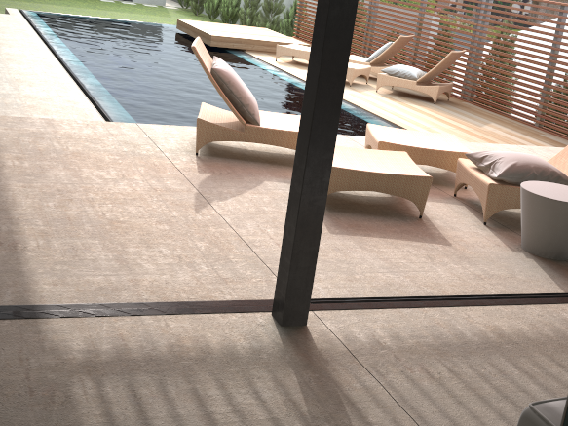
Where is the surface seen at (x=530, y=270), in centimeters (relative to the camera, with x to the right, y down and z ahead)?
(144, 33, 507)

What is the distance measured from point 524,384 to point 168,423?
1.53 m

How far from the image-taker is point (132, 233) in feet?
15.4

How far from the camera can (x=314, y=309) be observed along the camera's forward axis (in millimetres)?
4004

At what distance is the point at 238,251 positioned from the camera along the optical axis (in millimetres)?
4665

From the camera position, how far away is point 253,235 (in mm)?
4968

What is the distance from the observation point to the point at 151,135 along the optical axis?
23.0 feet

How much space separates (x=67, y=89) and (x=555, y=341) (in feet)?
24.2

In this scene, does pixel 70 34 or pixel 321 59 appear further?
pixel 70 34

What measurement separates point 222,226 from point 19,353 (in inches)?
77.7

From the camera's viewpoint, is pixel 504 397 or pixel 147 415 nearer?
pixel 147 415

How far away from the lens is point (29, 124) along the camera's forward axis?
6.80 m

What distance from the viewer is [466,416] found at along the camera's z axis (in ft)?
10.7

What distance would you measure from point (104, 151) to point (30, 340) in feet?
10.3

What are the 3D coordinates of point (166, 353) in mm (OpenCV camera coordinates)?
(-462, 548, 3388)

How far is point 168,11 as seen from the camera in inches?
1195

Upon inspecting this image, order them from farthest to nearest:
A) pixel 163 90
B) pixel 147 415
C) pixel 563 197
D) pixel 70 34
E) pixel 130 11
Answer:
pixel 130 11, pixel 70 34, pixel 163 90, pixel 563 197, pixel 147 415

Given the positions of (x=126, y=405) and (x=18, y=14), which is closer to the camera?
(x=126, y=405)

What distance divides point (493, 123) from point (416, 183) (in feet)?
22.0

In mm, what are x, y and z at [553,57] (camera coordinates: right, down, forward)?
(3711, -2147, 11816)

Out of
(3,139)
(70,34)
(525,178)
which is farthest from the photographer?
(70,34)

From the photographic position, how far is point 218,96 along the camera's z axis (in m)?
11.0

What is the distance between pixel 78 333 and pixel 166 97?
724cm
